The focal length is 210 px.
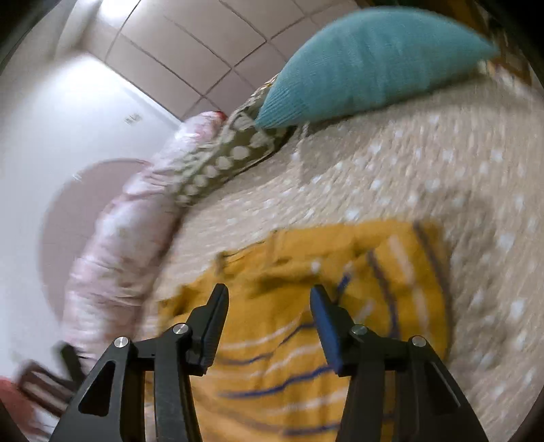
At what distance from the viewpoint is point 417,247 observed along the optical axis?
0.13m

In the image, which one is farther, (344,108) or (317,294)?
(344,108)

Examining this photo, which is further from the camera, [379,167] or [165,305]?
[165,305]

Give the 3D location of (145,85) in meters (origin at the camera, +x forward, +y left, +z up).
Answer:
(1.522, 1.335, 1.602)

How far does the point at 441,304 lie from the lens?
0.10m

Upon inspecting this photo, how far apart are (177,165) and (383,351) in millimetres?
768

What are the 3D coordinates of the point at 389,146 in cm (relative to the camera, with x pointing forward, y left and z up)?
(21.8, -15.3, 11.3)

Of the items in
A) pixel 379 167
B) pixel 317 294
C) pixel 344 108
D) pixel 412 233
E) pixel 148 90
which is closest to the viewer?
pixel 317 294

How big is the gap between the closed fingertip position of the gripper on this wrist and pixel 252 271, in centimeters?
13.9

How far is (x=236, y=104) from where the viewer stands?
1800mm

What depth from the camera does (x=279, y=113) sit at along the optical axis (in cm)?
29.3

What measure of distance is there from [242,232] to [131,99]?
2283 mm

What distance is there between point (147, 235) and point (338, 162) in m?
0.56

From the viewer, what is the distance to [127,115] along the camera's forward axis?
1.45 m

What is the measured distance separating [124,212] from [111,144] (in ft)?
4.48

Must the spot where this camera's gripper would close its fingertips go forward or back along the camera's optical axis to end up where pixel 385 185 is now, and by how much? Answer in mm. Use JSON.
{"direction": "forward", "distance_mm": 75}

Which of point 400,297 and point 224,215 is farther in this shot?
point 224,215

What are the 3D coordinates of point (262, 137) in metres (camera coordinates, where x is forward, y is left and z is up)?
(0.379, 0.012, 0.190)

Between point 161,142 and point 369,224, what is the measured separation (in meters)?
2.12

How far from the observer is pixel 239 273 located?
286 mm

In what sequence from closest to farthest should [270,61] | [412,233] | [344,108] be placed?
[412,233]
[344,108]
[270,61]

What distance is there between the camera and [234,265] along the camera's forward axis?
0.998ft

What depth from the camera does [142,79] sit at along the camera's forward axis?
144.5 cm

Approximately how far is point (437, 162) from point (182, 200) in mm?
616

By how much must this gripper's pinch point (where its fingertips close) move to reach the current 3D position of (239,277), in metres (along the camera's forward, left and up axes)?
(0.150, 0.041, -0.022)

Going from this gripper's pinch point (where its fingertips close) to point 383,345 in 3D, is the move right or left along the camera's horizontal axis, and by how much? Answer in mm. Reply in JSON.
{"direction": "right", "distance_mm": 42}

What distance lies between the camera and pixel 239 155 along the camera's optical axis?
0.41m
